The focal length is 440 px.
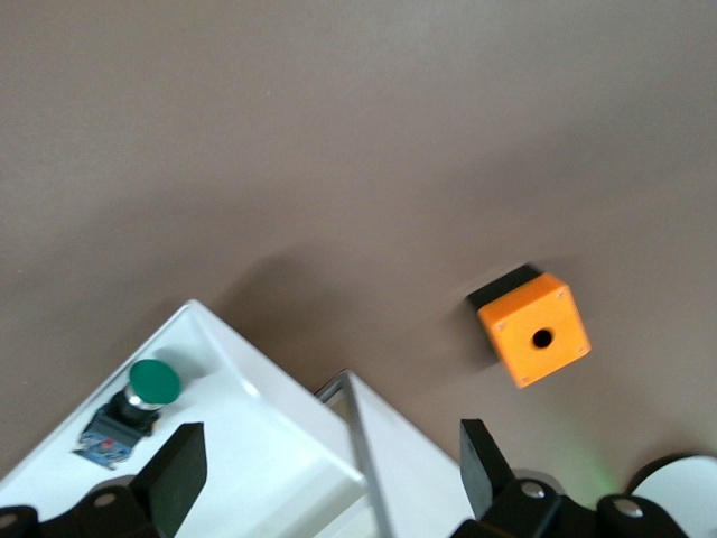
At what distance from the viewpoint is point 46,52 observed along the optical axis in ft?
1.020

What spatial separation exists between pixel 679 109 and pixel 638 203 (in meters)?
0.088

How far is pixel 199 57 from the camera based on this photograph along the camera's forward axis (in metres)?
0.325

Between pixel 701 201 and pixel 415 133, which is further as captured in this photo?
pixel 701 201

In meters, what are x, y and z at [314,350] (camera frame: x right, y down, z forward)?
(-0.046, 0.078, 0.425)

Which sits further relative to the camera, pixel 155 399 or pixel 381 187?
pixel 381 187

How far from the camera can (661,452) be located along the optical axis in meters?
0.544

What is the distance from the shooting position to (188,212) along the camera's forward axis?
1.192 feet

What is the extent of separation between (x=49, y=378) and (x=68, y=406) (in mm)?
34

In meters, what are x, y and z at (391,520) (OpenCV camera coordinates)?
(0.018, 0.152, 0.261)

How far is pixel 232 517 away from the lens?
0.381 m

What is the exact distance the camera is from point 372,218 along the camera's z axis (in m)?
0.387

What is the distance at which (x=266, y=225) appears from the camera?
37.7cm

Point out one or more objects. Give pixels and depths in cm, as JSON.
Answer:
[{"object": "drawer", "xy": [241, 448], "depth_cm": 35.1}, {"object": "orange box", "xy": [536, 330], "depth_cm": 37.6}, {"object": "button", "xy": [137, 400], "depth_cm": 28.5}]

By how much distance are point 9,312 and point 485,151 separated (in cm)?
43.7

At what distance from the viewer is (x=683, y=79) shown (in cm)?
38.1

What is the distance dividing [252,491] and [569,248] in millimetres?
370

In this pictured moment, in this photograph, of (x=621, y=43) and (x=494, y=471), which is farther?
(x=621, y=43)
